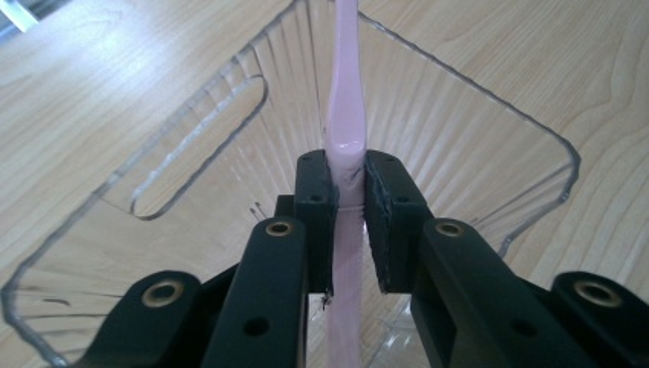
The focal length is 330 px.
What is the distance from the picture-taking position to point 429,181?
19.7cm

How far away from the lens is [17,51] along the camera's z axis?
0.828ft

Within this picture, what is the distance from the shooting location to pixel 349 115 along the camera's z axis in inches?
3.94

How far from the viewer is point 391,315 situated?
0.169 meters

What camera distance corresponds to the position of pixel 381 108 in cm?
21.9

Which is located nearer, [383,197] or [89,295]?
[383,197]

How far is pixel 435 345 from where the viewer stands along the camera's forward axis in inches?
2.78

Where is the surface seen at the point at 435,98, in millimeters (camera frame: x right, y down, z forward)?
(74, -57, 220)

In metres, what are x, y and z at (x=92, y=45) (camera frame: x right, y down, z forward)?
(-0.178, -0.106, 0.252)

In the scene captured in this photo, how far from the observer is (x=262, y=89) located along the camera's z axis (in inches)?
9.02

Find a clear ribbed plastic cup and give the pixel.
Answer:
(476,146)

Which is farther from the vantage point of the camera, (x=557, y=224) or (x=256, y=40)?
(x=256, y=40)

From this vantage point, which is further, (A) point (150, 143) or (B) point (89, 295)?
(A) point (150, 143)

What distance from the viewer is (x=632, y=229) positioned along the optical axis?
0.596 feet

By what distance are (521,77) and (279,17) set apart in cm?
18.0

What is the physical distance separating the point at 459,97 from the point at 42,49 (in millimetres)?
311

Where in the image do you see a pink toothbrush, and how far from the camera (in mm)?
[348,115], 100 mm

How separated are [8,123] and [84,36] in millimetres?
85

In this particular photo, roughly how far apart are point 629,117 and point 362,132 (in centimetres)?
21.4
